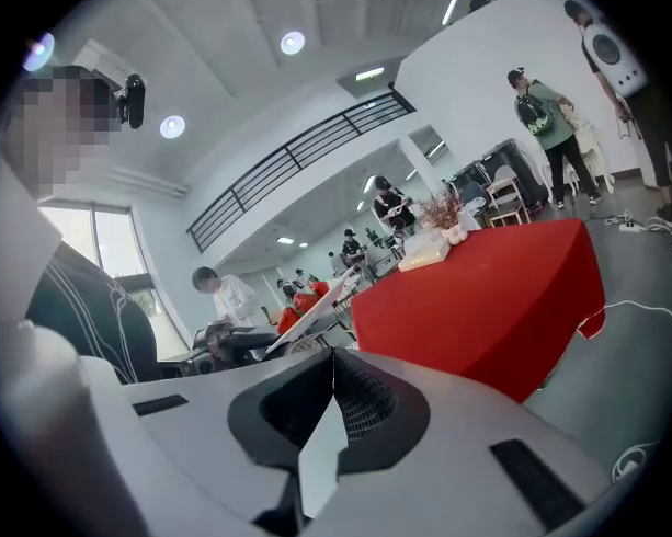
Input: What distance separates point (395,264) from the camera? In cm, please.
Output: 241 centimetres.
Input: What's the camera depth reading for point (329,162)? In cm, please.
Output: 293 centimetres.
Input: Give me the range from the camera to the table at (478,305). In cm, please.
Output: 28 centimetres.
Input: Length of the straight line joining the table at (478,305) and point (329,162)? In cm, please.
Output: 345 centimetres.
Input: Give the 3D distance separating point (312,126) and point (213,220). In cm, please.
Output: 309 centimetres.
Input: Figure out whether point (437,159) or point (213,220) is nearer the camera.
Output: Point (213,220).
